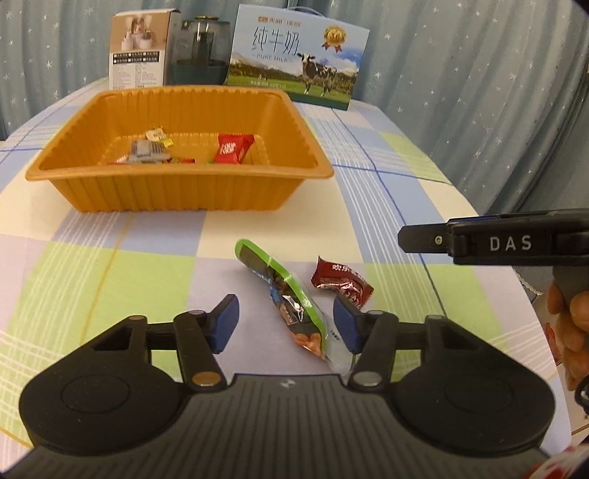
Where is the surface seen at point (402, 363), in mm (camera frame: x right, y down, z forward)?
(83, 95, 170)

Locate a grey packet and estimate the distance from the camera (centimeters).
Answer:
[145, 152], 23.9 centimeters

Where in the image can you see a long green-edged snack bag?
(289, 300)

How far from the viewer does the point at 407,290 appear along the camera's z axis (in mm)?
227

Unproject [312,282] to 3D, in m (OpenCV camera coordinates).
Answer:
(0.019, 0.037, 0.205)

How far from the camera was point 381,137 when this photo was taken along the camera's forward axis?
49.0 centimetres

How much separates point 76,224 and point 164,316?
13.6 centimetres

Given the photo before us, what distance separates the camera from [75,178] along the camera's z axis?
17.0cm

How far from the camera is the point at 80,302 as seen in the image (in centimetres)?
15.5

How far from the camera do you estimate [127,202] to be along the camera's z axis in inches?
8.48

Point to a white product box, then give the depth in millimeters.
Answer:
(142, 48), 409 millimeters

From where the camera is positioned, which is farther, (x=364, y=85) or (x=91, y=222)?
(x=364, y=85)

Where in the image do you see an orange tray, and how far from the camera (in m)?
(177,192), 0.216 m

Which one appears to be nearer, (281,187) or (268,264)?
(268,264)

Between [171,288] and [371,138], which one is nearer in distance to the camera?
[171,288]

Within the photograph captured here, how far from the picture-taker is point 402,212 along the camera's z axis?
0.32 m

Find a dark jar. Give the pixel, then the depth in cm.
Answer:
(201,52), 43.9 cm

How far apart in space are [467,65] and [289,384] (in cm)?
107.0

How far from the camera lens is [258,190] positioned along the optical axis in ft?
0.77

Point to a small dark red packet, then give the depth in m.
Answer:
(341, 283), 0.201 m

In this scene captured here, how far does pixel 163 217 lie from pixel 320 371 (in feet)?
0.60

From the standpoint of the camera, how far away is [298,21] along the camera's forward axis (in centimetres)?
42.2

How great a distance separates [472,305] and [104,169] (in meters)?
0.35
